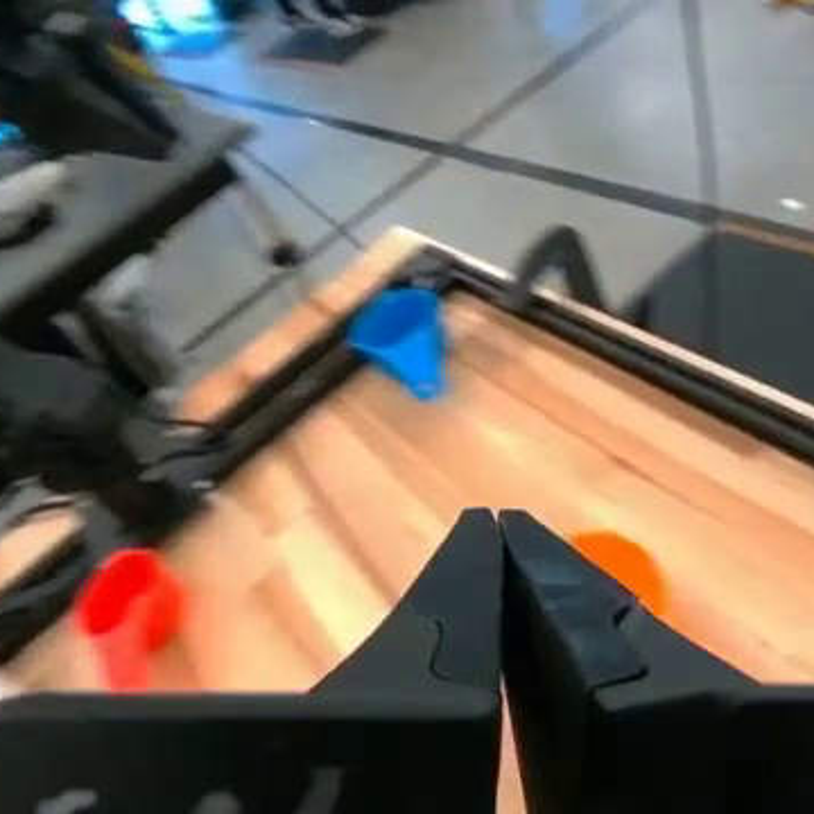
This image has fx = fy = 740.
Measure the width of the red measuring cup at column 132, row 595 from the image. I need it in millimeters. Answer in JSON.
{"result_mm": 79}

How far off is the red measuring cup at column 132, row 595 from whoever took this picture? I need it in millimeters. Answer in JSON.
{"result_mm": 585}

